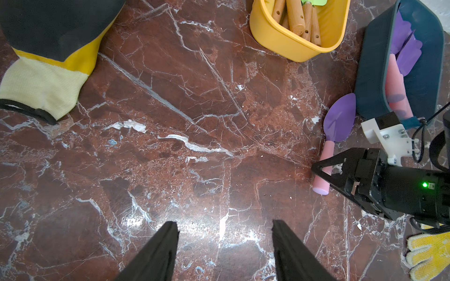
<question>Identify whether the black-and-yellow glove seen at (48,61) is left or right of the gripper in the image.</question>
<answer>Left.</answer>
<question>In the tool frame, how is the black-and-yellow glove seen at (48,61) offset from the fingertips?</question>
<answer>Left by 0.227 m, then up by 0.082 m, then forward by 0.163 m.</answer>
